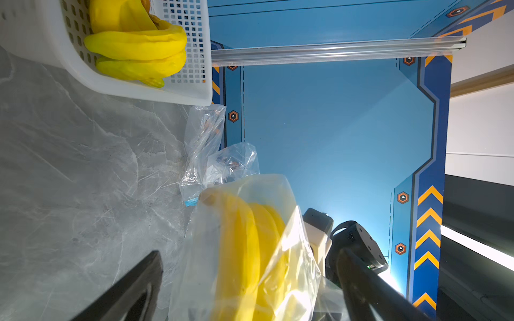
- What movement along the gripper's own three axes takes its tips to the banana seen at x=148, y=71? (Unit: inches)
= 6.0 to the left / 2.9 up / 9.2 forward
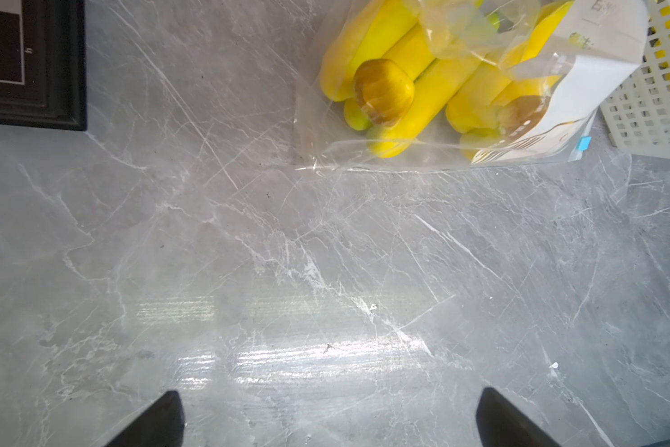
- What movement along the gripper's own three axes takes its tips to the banana seen at x=385, y=20? (Unit: inches)
= 1.3 to the right / 4.5 up / 6.5 forward
